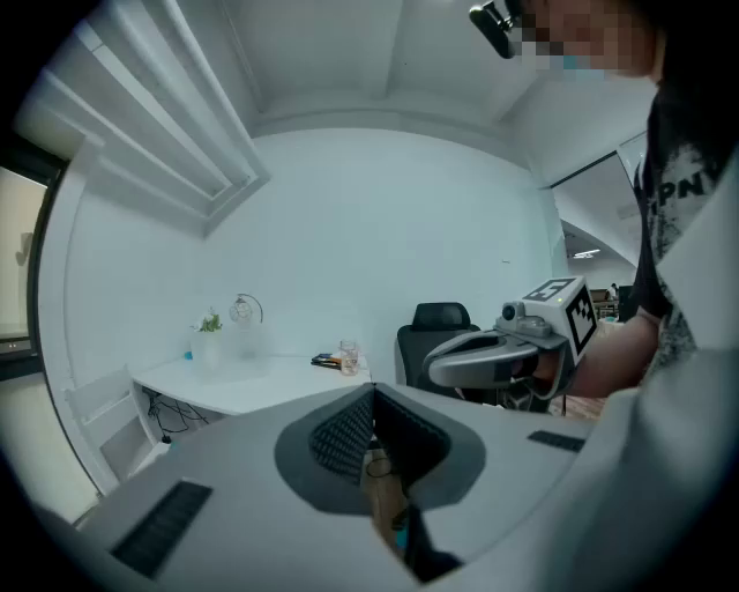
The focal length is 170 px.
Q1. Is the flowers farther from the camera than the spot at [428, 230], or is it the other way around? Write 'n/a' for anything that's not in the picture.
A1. The spot at [428, 230], I'd say.

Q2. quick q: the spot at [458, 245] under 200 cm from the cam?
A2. Yes

